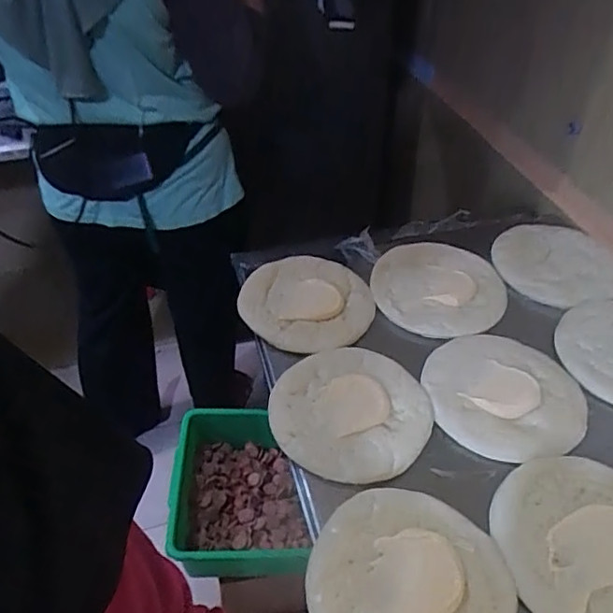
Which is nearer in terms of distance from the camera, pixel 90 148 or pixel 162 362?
pixel 90 148

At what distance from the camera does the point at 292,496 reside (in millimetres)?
1076

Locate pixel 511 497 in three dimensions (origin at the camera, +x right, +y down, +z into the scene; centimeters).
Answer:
(22.6, 21.0, 61.4)

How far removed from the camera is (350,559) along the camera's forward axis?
0.558 meters

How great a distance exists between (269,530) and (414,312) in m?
0.502

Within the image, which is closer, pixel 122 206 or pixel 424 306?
pixel 424 306

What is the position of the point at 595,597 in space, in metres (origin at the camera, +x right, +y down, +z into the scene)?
(0.277, 0.279, 0.535)

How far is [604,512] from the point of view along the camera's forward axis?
59.2cm

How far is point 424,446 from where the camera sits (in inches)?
26.54

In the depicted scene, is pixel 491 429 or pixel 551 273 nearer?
pixel 491 429

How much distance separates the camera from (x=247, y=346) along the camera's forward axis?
5.935 ft

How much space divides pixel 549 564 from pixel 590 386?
270mm

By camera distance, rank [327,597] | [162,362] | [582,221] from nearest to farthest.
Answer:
[327,597] → [582,221] → [162,362]

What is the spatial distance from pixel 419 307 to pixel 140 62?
608 millimetres

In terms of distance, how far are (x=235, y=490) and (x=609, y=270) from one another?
0.770m

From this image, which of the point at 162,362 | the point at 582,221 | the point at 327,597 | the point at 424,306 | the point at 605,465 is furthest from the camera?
the point at 162,362

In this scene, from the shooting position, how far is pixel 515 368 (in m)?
0.744

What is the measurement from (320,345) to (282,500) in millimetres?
439

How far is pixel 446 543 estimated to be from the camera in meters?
0.565

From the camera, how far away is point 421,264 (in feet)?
3.007

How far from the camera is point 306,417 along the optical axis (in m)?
0.679

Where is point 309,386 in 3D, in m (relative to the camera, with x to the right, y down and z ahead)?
(0.004, 0.104, 0.724)

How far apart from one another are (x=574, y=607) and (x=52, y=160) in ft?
3.300
